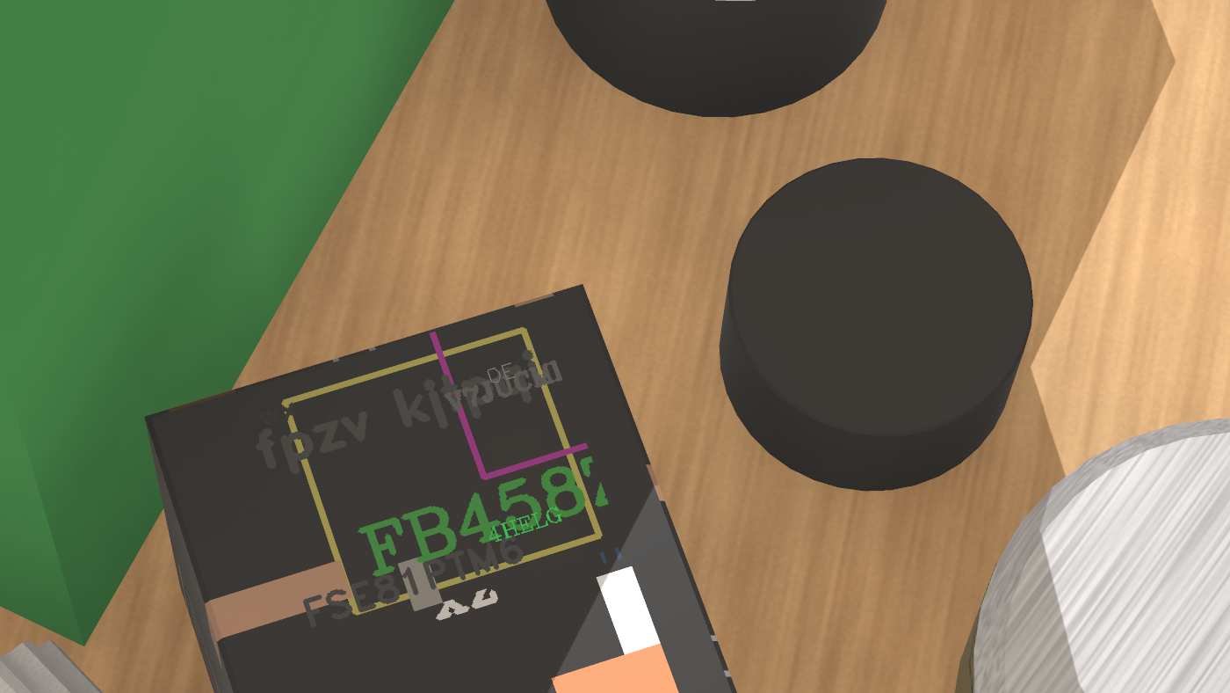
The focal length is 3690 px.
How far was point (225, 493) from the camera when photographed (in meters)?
0.51

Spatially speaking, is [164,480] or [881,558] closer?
[164,480]

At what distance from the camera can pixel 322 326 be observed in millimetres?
599

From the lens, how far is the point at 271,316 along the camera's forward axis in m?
0.60

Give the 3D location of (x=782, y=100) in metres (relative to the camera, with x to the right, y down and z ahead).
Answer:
(0.028, -0.041, 0.616)

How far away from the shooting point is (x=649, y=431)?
59.3cm

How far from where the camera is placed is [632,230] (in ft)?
1.99

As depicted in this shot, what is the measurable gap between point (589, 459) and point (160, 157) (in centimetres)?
7.3

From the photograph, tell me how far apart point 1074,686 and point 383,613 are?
0.350ft

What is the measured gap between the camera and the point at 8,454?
1.662 ft

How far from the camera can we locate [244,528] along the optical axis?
1.669ft

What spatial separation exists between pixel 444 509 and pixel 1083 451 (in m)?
0.13

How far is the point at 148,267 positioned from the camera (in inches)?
20.43

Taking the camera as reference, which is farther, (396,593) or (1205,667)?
(1205,667)

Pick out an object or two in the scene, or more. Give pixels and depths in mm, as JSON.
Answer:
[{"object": "cylinder", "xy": [874, 324], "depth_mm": 576}]

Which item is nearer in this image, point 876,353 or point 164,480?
point 164,480

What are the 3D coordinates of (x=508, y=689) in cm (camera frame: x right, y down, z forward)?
(-1.4, 4.7, 50.1)

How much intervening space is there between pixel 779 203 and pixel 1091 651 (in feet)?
0.29
